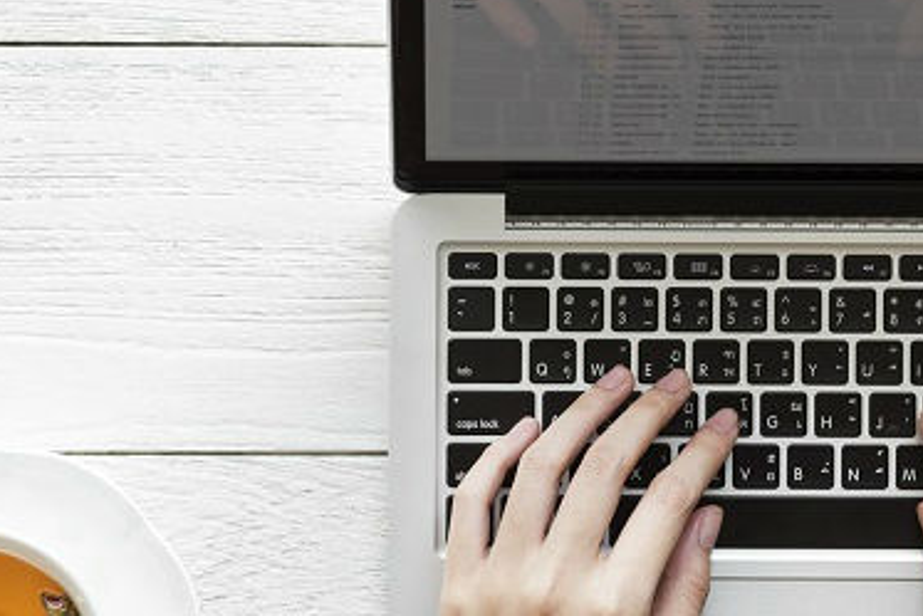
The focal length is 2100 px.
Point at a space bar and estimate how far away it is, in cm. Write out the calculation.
Pixel: (815, 523)
Edges: (622, 518), (916, 525)
Apparent size = sqrt((916 - 622)^2 + (525 - 518)^2) = 294 px
Physical size: about 10.1 cm
Depth = focal length * physical size / apparent size = 2100 * 10.1 / 294 = 72.1 cm
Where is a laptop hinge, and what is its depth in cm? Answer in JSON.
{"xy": [842, 206], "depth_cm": 71.6}
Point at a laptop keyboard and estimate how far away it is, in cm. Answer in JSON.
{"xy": [840, 367], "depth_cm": 72.3}
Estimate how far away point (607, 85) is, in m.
0.67
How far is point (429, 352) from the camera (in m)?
0.72
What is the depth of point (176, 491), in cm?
77.5
